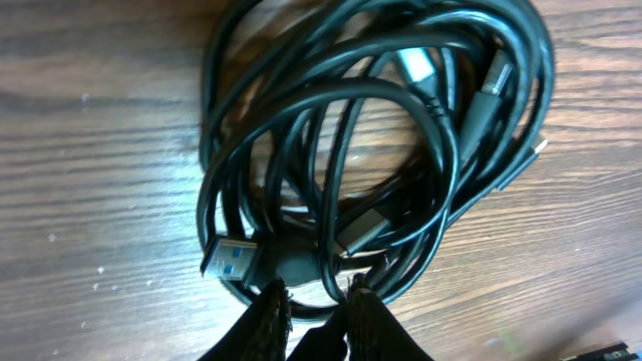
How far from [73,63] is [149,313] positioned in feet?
0.386

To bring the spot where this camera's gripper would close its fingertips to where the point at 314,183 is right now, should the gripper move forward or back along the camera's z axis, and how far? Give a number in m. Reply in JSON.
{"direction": "forward", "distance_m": 0.028}

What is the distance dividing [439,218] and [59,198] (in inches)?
5.33

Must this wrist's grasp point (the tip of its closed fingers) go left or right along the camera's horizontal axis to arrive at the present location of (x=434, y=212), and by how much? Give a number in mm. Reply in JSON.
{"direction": "right", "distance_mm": 44}

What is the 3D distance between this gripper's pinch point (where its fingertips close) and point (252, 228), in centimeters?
4.2

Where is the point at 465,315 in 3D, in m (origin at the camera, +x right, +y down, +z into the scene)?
(0.109, 0.102, 0.245)

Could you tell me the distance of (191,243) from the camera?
135 millimetres

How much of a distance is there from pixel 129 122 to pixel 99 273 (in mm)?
72

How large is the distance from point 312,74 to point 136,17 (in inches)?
1.91

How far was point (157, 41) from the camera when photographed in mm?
90

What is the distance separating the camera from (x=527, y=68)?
10.4 centimetres

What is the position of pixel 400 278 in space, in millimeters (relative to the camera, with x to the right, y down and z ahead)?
(34, 42, 141)

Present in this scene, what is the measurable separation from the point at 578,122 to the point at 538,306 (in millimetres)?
188

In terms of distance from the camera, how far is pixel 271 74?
0.095 meters

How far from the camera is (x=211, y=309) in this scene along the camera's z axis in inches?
6.48

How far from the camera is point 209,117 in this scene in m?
0.103

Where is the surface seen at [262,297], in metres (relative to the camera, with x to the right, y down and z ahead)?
(-0.015, 0.029, 0.080)

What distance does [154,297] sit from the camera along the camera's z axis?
149mm

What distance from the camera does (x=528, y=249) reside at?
21.0 centimetres

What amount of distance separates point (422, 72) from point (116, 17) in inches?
3.51

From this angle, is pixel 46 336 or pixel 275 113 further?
pixel 46 336

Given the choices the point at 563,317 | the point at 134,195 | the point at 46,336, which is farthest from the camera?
the point at 563,317

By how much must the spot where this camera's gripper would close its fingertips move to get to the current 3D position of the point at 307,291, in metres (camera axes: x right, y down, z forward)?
(-0.007, 0.026, 0.080)

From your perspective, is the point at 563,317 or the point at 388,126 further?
the point at 563,317

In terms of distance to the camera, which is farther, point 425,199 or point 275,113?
point 425,199

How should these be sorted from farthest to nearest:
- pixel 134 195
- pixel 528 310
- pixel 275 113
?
1. pixel 528 310
2. pixel 134 195
3. pixel 275 113

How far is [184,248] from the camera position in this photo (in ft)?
0.446
